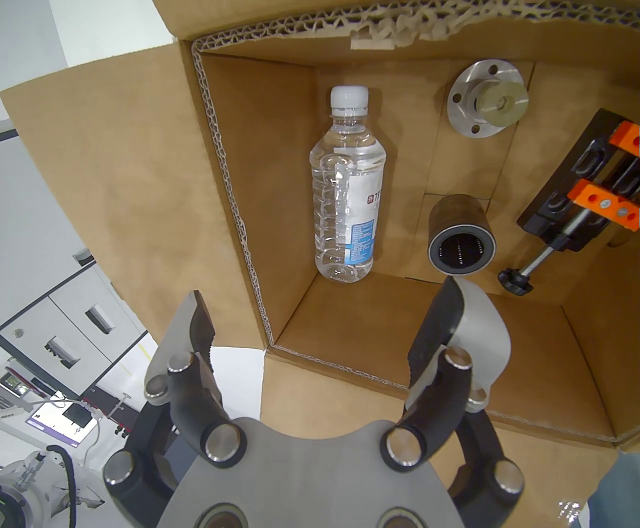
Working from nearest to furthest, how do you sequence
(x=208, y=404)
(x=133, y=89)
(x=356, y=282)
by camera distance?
1. (x=208, y=404)
2. (x=133, y=89)
3. (x=356, y=282)

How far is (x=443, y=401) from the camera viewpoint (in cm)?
6.4

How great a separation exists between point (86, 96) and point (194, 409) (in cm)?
17.0

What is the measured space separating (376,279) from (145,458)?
0.903ft

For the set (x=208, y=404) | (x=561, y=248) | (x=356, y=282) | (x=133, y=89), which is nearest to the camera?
(x=208, y=404)

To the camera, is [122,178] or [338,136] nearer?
[122,178]

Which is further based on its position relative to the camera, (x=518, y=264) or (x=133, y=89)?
(x=518, y=264)

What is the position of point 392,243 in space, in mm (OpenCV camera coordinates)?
(97, -27, 296)

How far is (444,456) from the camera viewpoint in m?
0.20

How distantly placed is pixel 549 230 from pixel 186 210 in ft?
1.00

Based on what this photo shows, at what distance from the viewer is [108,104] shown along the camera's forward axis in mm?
121

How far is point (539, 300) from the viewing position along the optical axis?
10.26 inches

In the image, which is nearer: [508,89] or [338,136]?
[508,89]

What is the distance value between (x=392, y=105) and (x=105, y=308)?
875mm

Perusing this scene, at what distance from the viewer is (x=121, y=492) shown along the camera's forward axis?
2.20 inches

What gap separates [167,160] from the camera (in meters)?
0.14

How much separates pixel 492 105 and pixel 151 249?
26.8 cm

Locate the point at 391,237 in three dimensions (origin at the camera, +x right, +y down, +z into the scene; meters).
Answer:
(0.095, -0.035, 0.292)

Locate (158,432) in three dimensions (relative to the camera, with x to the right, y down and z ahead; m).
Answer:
(-0.046, 0.049, 0.071)

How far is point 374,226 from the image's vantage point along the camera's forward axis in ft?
0.83

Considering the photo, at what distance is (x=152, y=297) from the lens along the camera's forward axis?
0.751 feet

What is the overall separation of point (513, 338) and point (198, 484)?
0.29 meters

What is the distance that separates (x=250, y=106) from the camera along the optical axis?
0.494 ft
